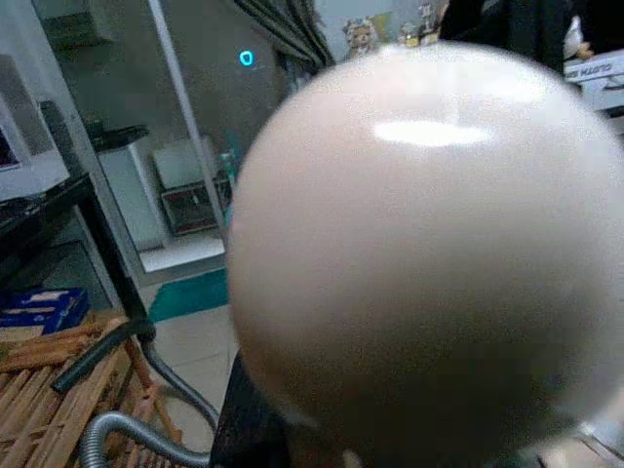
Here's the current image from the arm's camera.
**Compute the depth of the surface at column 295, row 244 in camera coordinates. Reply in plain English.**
The camera is separated from the surface at column 295, row 244 by 6.6 cm.

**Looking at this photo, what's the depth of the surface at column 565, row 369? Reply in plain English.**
The surface at column 565, row 369 appears at a camera distance of 6.6 cm.

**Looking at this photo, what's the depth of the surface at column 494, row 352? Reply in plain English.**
Measured from the camera, the surface at column 494, row 352 is 6.0 cm away.

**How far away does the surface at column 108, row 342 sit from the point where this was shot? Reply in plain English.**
In camera coordinates, the surface at column 108, row 342 has a depth of 74.0 cm.

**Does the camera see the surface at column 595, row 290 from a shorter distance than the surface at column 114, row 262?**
Yes

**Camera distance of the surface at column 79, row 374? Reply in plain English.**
The z-distance from the camera to the surface at column 79, row 374 is 67.8 cm.

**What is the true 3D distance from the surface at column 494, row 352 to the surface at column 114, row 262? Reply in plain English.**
distance from the surface at column 494, row 352 to the surface at column 114, row 262 is roughly 152.4 cm

